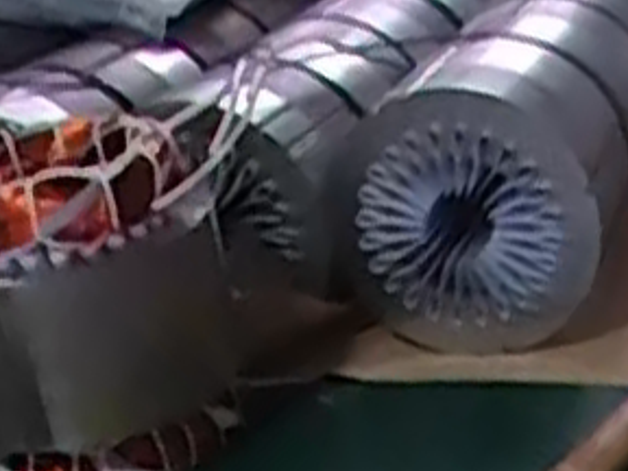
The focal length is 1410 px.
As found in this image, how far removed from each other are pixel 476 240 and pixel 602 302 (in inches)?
3.44

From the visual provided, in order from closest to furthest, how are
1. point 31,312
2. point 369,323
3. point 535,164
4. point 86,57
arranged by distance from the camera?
point 31,312, point 535,164, point 369,323, point 86,57

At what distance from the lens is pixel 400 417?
0.81 meters

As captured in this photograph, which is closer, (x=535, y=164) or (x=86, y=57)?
(x=535, y=164)

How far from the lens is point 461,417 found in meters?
0.80

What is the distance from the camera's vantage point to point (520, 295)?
811mm

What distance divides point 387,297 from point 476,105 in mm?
136

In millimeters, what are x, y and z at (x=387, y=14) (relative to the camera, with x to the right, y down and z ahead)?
(59, -173, 1129)

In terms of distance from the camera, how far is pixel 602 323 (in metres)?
0.82

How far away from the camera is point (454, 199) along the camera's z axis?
793 mm

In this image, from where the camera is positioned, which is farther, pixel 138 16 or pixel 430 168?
pixel 138 16

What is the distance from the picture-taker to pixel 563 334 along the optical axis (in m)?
0.82

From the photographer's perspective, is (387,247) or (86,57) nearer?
(387,247)

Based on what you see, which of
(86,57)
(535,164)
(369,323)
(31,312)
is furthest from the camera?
(86,57)

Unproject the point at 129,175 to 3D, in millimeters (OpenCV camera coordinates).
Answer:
(-87, -28, 702)

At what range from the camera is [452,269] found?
81.3 centimetres

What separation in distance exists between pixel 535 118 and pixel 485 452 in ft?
0.63

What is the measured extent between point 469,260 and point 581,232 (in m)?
0.07

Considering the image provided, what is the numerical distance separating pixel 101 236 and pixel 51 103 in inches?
11.14

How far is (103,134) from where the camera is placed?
30.43 inches

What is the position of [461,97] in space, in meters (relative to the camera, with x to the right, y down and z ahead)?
(0.080, -0.075, 0.765)

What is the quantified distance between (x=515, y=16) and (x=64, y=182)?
401 millimetres

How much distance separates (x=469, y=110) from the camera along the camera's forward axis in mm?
768
